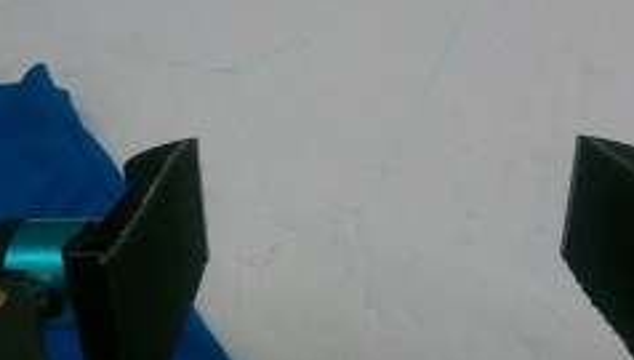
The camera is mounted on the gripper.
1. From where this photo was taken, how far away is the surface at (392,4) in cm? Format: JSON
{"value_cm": 29.7}
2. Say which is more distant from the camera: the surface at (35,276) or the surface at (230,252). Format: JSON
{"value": "surface at (230,252)"}
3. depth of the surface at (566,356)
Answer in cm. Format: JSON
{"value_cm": 16.2}
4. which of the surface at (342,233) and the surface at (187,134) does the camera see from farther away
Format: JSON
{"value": "surface at (187,134)"}
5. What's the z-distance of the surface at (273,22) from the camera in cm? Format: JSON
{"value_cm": 29.0}
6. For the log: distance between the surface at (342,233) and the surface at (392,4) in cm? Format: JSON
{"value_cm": 15.0}
